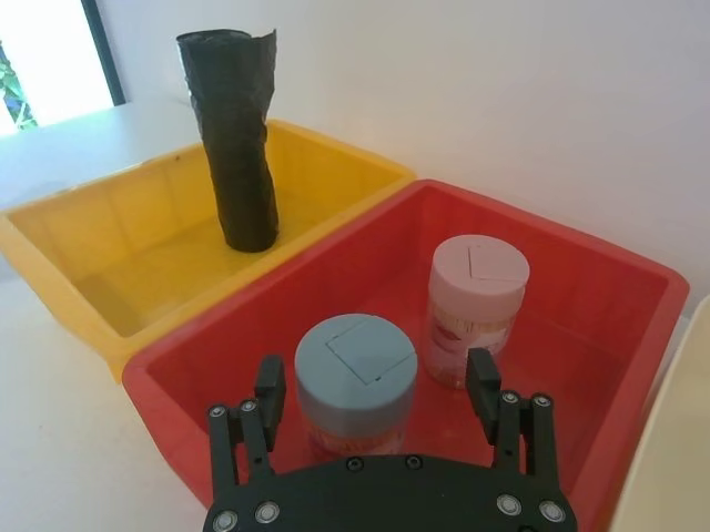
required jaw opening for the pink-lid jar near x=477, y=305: 1.8 in
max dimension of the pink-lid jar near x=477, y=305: 3.5 in
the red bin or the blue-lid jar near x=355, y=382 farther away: The red bin
